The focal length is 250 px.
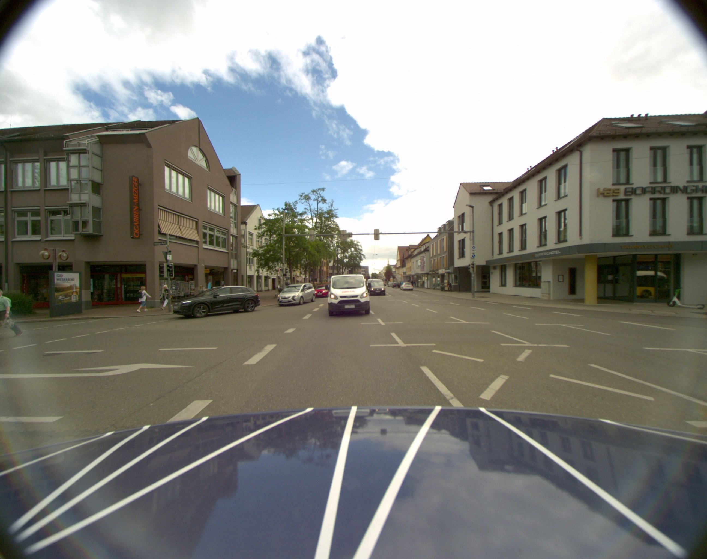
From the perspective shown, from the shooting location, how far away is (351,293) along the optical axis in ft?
37.1

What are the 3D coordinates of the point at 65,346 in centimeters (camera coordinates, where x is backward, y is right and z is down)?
(-776, -905, 200)

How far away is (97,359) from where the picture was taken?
243 inches

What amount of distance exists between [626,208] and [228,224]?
32.2m

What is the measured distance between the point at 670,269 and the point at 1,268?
5043 cm

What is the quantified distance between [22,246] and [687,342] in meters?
35.0

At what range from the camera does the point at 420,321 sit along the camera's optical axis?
10.3 meters

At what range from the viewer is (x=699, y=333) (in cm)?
857

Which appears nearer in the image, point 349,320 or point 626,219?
point 349,320

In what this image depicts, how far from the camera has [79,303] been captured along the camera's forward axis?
1496cm

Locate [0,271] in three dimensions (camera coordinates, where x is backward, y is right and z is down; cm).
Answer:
(-2087, -2975, -92)

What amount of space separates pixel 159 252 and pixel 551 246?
29.0 metres

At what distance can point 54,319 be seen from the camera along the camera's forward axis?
13.7 m

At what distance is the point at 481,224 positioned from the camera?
28394 millimetres

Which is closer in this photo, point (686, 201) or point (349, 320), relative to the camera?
point (349, 320)

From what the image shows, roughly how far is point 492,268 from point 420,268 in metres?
29.2

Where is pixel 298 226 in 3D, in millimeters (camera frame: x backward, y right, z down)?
(-25643, -5857, -5776)

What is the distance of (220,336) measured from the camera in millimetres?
8495

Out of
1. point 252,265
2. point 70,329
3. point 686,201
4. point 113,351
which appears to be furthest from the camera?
point 252,265

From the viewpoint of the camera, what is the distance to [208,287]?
74.5 ft

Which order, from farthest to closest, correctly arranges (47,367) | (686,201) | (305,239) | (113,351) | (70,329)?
(305,239) > (686,201) > (70,329) > (113,351) > (47,367)

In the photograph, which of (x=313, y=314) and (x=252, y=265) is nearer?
(x=313, y=314)

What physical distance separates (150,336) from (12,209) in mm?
20345
